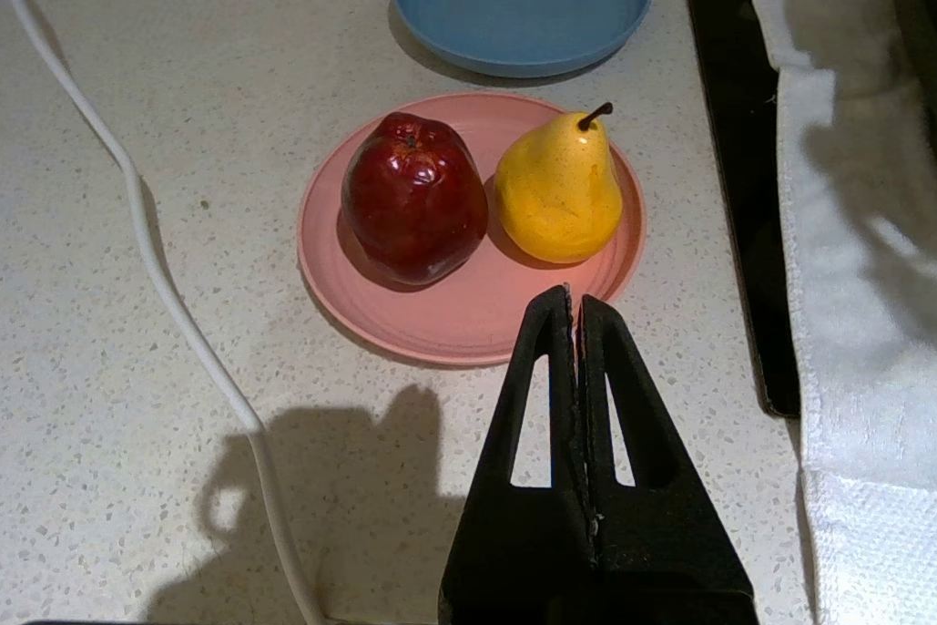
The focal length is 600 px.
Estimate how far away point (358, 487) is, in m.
0.28
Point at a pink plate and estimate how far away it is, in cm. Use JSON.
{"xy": [449, 322], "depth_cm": 31.4}
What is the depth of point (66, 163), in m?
0.37
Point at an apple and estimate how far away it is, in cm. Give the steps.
Position in the image: (412, 188)
Opposite edges: (374, 129), (455, 268)
Span in the image = √((455 - 374)² + (268 - 129)²) = 161 px
Actual span ≈ 7.5 cm
Depth = focal length × actual span / span in the image = 600 × 7.5 / 161 = 28.0 cm
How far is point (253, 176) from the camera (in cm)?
36.8
